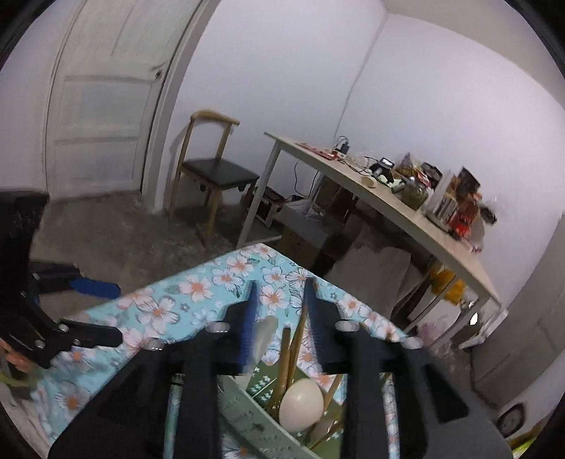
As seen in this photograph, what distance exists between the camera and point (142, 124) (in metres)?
1.089

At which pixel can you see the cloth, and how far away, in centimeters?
(198, 293), 37.5 centimeters

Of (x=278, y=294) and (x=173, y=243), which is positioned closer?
(x=278, y=294)

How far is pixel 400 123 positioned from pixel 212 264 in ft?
6.698

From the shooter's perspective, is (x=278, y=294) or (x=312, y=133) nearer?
(x=278, y=294)

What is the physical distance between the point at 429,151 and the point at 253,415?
2106mm

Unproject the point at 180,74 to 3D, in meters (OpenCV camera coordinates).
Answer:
(-0.569, -0.912, 0.899)

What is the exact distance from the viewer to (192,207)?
59.91 inches

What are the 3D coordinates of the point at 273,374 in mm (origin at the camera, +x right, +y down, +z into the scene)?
(-7, 155, 205)

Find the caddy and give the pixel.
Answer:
[247,420]

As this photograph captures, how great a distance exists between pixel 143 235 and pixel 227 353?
126.7 centimetres

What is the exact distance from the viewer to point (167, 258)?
103.6 centimetres

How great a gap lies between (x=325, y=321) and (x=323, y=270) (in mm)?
1201

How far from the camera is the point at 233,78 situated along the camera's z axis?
1.083m

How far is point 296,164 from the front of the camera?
6.636ft

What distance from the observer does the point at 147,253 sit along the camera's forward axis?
0.993 m

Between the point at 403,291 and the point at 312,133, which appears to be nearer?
the point at 403,291

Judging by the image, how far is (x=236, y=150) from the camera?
146.5 centimetres

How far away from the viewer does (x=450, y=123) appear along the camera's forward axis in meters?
1.293
